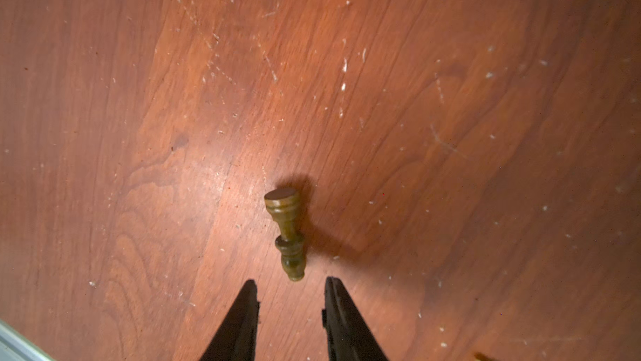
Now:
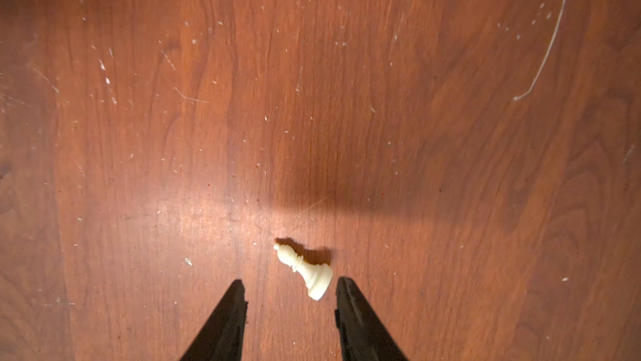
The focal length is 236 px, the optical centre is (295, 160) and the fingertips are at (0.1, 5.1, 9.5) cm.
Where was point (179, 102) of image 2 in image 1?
[427, 144]
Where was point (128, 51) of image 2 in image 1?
[388, 59]
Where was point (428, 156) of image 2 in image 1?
out of view
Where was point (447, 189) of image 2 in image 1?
out of view
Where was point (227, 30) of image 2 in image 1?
[550, 75]
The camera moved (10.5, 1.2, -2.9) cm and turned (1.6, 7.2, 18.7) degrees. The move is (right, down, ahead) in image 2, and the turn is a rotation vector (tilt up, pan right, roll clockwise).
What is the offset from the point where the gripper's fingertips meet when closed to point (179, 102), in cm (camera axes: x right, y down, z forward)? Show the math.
In image 1: (427, 144)
Lens distortion: small
Corrected for the turn = (427, 144) rotated by (-1.6, -7.2, -18.7) degrees = (380, 117)
Disparity in x = 380 - 179 = 201 px
Pixels from centre = 380 - 295 = 85 px
Depth = (focal length * move right - pixels from centre * move ahead) / disparity = (236 * 10.5 - 85 * (-2.9)) / 201 = (2478 - (-246.5)) / 201 = 2724.5 / 201 = 13.6 cm
Right of the camera ~ -6.7 cm
Down from the camera ~ -3.1 cm
Offset = (right, down, depth) - fingertips = (-6.7, -3.1, 13.6) - (0.1, 5.1, 9.5) = (-6.8, -8.2, 4.1) cm
Would closing now pinch that exact spot? no
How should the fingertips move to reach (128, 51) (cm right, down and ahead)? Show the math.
In image 1: (388, 59)
Lens distortion: small
Corrected for the turn = (388, 59) rotated by (-1.6, -7.2, -18.7) degrees = (321, 51)
Disparity in x = 321 - 128 = 193 px
Pixels from centre = 321 - 295 = 26 px
Depth = (focal length * move right - pixels from centre * move ahead) / disparity = (236 * 10.5 - 26 * (-2.9)) / 193 = (2478 - (-75.4)) / 193 = 2553.4 / 193 = 13.2 cm
Right of the camera ~ -9.3 cm
Down from the camera ~ -5.7 cm
Offset = (right, down, depth) - fingertips = (-9.3, -5.7, 13.2) - (0.1, 5.1, 9.5) = (-9.4, -10.8, 3.7) cm
Would closing now pinch that exact spot? no
